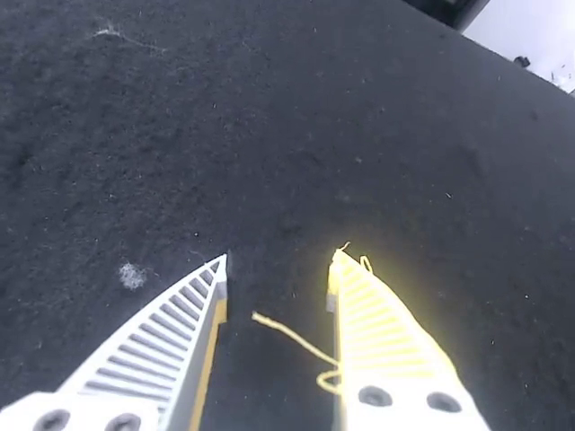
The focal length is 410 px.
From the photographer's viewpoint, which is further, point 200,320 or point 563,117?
point 563,117

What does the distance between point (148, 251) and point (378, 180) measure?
0.462 ft

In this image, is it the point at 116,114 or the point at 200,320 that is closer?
the point at 200,320

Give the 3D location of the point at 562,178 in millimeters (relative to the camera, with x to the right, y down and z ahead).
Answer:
(218, -24, 313)

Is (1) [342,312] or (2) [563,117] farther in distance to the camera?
(2) [563,117]

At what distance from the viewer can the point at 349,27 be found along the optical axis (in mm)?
319

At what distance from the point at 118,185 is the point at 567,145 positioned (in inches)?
13.75

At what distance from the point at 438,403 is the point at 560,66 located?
1.718m

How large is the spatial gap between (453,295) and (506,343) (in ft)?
0.119

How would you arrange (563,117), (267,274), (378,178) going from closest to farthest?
(267,274)
(378,178)
(563,117)

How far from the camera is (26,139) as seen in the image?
191 millimetres

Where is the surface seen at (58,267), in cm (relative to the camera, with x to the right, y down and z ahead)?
(-8.9, 2.3, 16.9)

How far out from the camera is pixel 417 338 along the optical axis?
0.311ft

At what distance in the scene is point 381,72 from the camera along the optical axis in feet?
0.996

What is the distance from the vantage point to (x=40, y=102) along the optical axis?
20.3 centimetres

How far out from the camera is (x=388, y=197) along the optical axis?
0.244m

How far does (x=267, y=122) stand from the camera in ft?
0.796

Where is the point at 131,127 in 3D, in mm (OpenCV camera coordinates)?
(-75, -42, 212)

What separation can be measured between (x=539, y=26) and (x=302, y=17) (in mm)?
1476

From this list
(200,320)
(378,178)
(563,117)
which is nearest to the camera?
(200,320)

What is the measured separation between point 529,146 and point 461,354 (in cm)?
19.5

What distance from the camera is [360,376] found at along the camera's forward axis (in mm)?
82

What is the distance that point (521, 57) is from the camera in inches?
58.32
